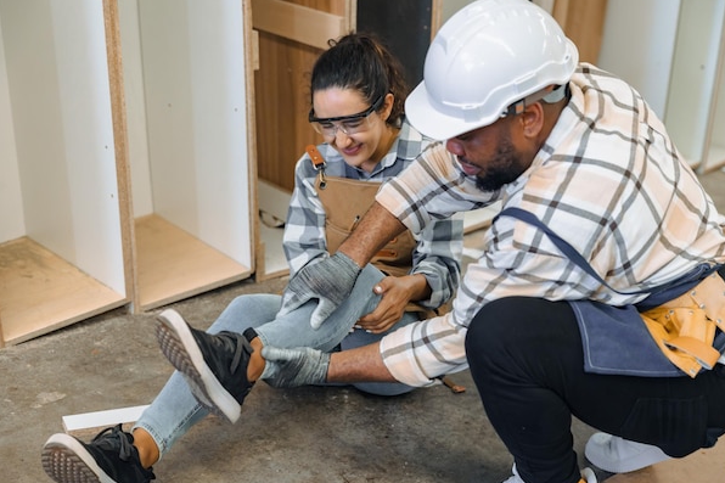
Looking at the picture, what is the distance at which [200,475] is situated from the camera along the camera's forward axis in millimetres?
1885

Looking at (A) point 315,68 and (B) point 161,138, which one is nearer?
(A) point 315,68

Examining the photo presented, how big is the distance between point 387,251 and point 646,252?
0.72 meters

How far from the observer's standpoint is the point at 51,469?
66.6 inches

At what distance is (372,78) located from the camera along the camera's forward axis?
1952 millimetres

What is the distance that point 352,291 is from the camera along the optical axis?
1968mm

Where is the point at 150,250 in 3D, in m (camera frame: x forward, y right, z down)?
(2.82, -0.61, 0.02)

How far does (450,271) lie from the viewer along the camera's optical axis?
2.09 m

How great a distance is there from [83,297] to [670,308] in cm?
152

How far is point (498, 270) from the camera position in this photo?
1.60m

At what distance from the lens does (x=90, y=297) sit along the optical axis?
250cm

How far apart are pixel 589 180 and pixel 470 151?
20 cm

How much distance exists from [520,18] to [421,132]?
0.23 metres

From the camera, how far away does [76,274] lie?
264cm

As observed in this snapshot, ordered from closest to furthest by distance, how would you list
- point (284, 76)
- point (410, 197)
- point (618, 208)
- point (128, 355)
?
point (618, 208) → point (410, 197) → point (128, 355) → point (284, 76)

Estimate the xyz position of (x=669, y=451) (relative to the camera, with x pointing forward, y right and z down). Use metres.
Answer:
(1.72, 0.54, 0.37)

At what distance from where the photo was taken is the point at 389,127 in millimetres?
2055

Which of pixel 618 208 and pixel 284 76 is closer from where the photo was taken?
pixel 618 208

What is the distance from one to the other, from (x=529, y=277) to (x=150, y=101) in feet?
5.46

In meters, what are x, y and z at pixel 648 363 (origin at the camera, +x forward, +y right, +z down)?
(1.58, 0.46, 0.20)

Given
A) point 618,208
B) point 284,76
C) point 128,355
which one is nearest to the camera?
point 618,208

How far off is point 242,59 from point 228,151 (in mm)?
282

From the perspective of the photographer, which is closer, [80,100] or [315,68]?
[315,68]
